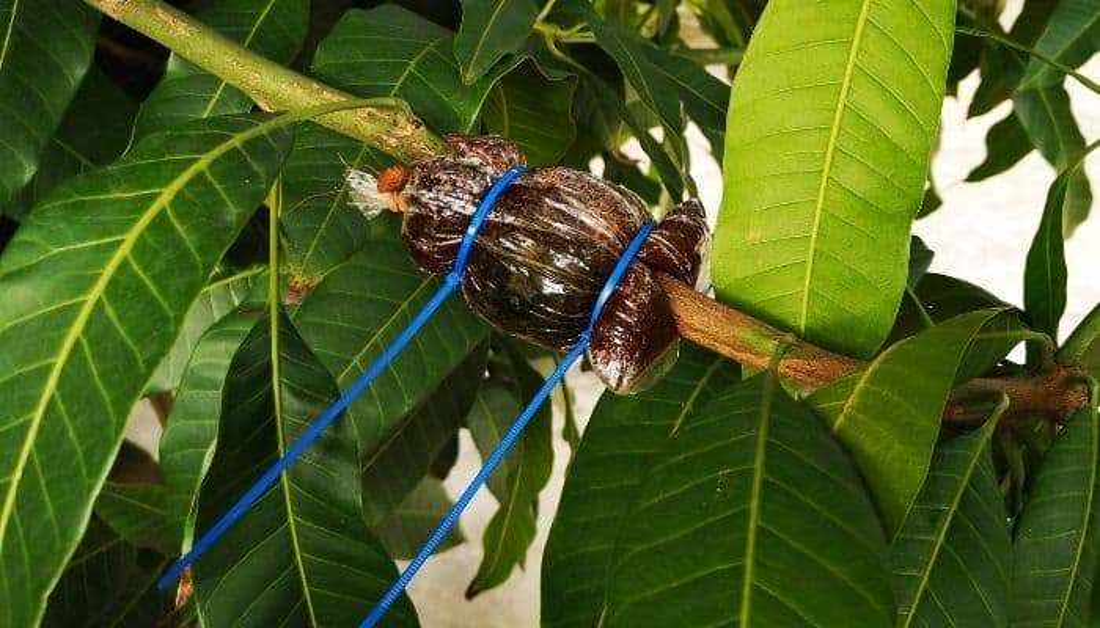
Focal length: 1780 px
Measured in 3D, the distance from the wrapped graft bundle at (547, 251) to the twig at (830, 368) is nine centimetres.
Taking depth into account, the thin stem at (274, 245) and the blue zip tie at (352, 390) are six centimetres apart.
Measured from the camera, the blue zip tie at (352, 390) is fifty-one centimetres away.
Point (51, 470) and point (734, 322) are nineteen centimetres apart.
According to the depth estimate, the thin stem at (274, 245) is fifty-four centimetres from the camera.
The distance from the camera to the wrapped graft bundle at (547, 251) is fifty centimetres.
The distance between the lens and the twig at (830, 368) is fifty centimetres.
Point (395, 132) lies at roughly fifty-four centimetres from the camera.
